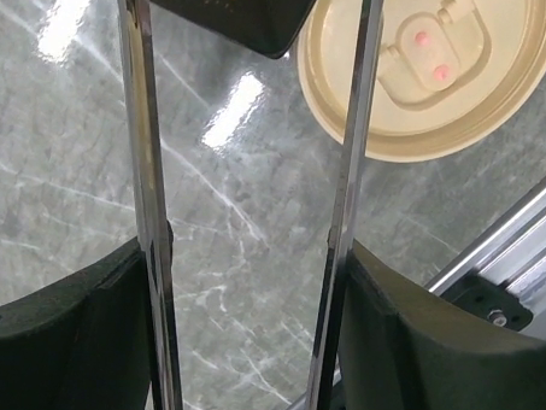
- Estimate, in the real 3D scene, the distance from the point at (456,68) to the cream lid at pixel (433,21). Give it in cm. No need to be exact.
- 3 centimeters
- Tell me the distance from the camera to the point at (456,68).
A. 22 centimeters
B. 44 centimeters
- A.
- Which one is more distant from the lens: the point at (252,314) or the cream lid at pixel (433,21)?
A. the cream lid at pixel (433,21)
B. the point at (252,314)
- B.
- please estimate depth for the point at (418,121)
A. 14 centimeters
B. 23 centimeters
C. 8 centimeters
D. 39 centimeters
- B.
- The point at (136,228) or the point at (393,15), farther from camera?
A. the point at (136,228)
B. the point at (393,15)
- A.
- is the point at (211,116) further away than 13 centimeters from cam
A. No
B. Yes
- B.
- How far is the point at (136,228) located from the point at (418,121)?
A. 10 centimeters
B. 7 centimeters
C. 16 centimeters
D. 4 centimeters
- C.
